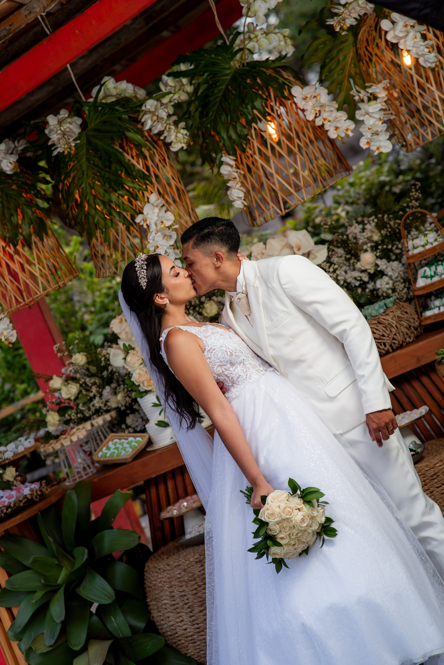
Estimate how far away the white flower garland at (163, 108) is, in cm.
593.0
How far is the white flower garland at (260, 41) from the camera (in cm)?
595.0
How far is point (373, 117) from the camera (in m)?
5.710
